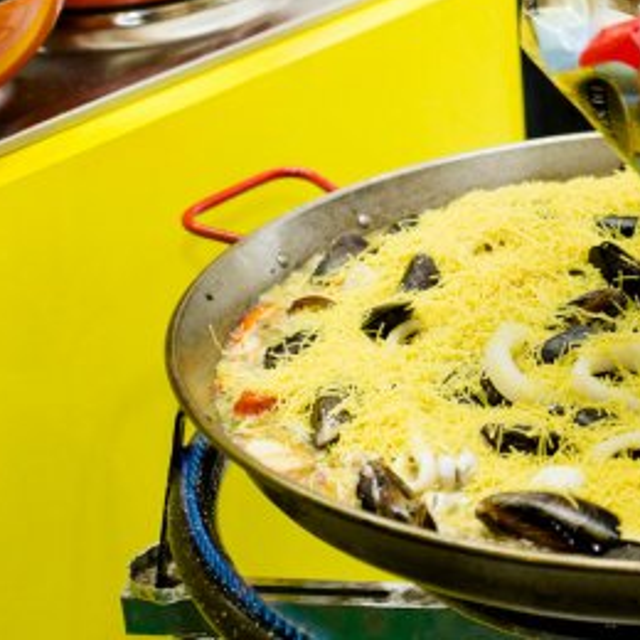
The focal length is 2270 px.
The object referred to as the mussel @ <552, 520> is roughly 2.9 inches long.
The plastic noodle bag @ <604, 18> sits 47.2 inches from the camera.
